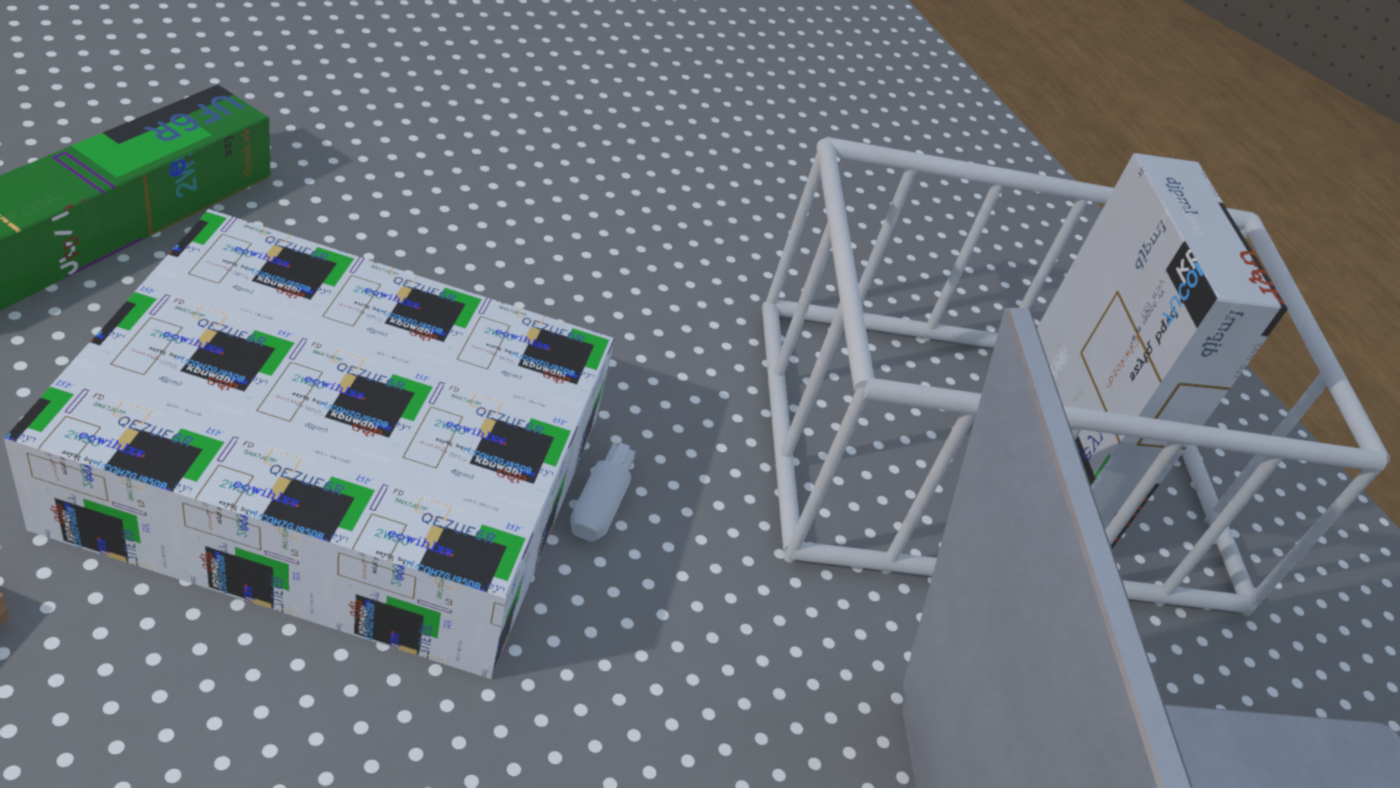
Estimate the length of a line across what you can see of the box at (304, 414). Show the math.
Actual size ≈ 16.6 cm
Opposite edges: (245, 600), (355, 256)
Size in pixels = √((355 - 245)² + (600 - 256)²) = 361 px
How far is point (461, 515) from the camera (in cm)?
49.8
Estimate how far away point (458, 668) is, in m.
0.516
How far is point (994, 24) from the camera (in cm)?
304.4
